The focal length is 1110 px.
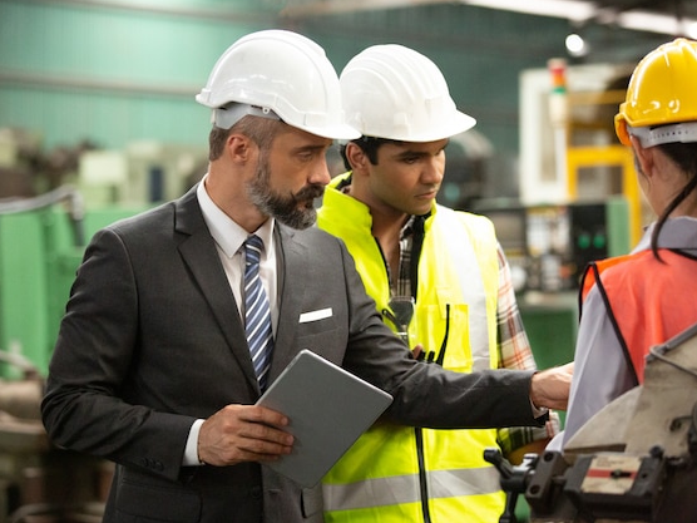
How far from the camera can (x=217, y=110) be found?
2.21 meters

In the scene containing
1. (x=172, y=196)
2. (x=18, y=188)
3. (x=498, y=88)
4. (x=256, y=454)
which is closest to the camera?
(x=256, y=454)

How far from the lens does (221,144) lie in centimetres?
219

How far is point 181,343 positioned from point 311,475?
0.34 metres

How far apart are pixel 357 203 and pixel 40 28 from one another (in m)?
10.5

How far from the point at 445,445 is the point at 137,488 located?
659 mm

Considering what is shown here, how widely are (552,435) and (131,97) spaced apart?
10.9m

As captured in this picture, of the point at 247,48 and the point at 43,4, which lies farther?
the point at 43,4

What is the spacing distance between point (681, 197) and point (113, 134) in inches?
461

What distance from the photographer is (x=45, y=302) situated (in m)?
5.05

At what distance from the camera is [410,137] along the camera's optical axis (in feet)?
7.99

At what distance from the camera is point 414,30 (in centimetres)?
1505

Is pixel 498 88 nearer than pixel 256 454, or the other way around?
pixel 256 454

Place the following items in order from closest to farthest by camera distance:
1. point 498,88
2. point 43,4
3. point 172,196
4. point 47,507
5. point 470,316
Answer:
point 470,316, point 47,507, point 172,196, point 43,4, point 498,88

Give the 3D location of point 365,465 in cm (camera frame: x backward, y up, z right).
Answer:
(-229, -42, 3)

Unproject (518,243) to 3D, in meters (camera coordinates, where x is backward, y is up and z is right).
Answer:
(-5.82, 0.09, 0.89)

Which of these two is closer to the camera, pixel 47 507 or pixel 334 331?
pixel 334 331

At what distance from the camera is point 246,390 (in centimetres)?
204

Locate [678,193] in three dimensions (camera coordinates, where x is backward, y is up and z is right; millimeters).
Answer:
(-1589, 96, 470)

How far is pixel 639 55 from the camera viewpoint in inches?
585

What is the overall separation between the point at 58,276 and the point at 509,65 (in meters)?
12.1

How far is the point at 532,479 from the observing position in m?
1.42

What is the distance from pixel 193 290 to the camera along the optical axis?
2.06m
